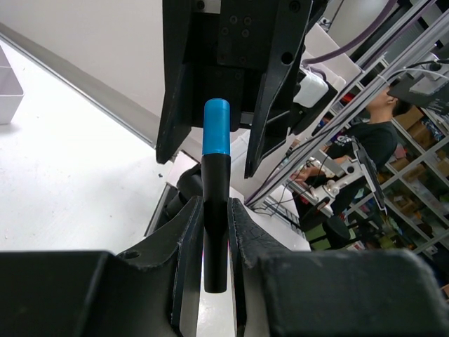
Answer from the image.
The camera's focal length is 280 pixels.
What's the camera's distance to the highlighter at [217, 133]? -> It's about 0.149m away.
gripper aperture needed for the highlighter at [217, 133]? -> I'd put it at 0.013m.
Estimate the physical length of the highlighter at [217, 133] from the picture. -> Somewhere around 0.103m.
